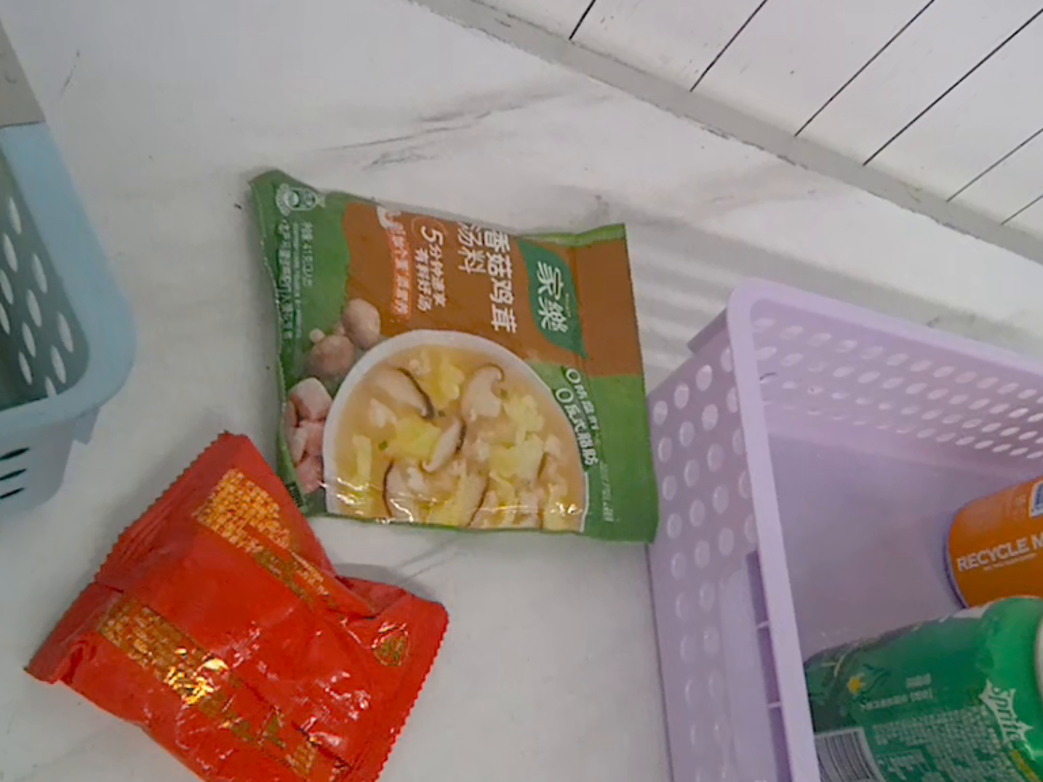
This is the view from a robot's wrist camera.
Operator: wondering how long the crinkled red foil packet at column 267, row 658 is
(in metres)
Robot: 0.097 metres
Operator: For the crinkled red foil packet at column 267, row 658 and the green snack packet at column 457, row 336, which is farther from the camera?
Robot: the green snack packet
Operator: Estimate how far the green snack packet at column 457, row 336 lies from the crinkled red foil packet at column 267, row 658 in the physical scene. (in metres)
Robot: 0.133 metres
